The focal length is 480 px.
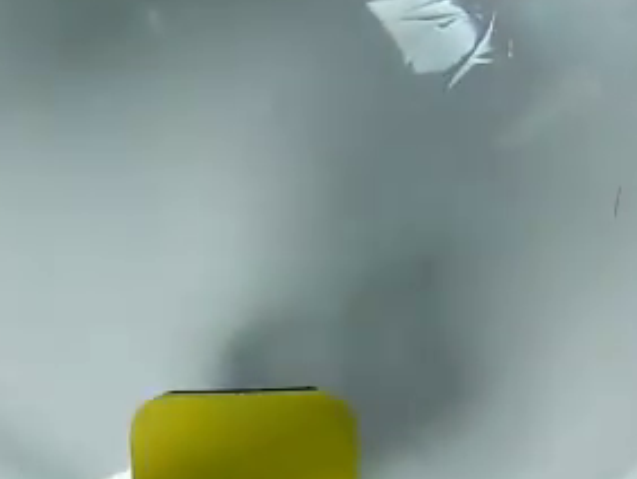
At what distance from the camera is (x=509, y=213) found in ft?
0.660

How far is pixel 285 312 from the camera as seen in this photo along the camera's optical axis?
17.6 centimetres

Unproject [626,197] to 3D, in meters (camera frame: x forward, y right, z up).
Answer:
(0.217, 0.165, 0.031)

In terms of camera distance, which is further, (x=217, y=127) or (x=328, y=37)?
(x=328, y=37)

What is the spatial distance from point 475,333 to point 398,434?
0.052 m

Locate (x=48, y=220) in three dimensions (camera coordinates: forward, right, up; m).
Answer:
(0.173, -0.109, 0.012)

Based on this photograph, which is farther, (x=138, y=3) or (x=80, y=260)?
(x=138, y=3)

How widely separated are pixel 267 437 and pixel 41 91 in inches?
7.53

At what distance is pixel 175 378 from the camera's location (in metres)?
0.164

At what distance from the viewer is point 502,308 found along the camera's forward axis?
7.44 inches

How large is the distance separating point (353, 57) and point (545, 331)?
0.147m

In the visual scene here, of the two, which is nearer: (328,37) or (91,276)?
(91,276)

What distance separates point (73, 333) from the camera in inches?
6.40

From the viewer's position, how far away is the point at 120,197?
180 mm

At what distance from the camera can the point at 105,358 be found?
162 mm

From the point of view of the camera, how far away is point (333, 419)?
0.091m

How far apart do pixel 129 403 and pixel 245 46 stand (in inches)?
6.39
